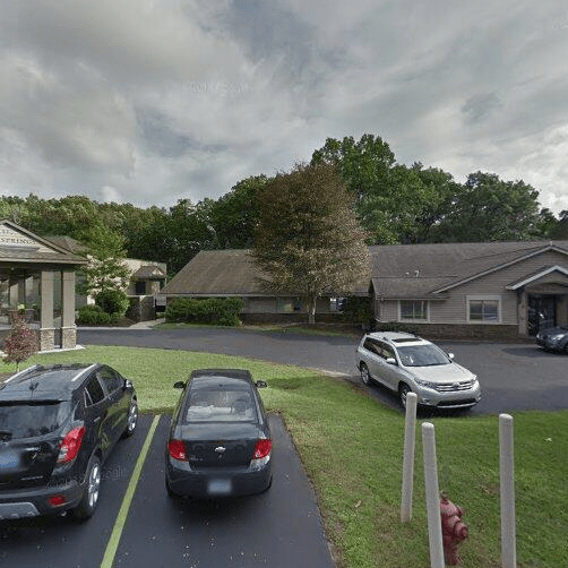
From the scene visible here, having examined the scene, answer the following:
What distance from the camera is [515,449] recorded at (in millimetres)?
6939

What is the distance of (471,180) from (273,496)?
180 ft

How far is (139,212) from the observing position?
59.3 metres

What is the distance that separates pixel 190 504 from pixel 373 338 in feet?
27.3

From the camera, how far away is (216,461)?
15.3 feet

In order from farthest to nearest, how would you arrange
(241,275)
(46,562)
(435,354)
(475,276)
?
(241,275) > (475,276) > (435,354) > (46,562)

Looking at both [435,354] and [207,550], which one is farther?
[435,354]

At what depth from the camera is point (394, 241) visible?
136 feet

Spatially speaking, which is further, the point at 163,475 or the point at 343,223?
the point at 343,223

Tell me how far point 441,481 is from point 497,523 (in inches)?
38.3

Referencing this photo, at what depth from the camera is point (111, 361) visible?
14405mm

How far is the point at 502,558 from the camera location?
12.9 feet

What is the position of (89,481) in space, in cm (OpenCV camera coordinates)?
(-256, 259, 467)

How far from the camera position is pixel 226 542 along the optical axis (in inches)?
173

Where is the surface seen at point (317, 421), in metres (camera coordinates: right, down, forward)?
(0.70, 2.99, 8.14)

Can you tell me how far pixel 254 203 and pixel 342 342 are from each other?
1280 inches

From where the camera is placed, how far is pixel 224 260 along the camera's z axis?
115 ft

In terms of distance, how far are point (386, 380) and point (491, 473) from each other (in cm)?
482

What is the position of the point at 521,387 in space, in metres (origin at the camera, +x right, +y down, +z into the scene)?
(7.30, 3.21, 12.16)

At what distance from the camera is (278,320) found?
29633 mm

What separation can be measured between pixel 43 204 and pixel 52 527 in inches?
2255

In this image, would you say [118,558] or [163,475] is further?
[163,475]

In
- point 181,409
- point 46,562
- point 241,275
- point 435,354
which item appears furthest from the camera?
point 241,275
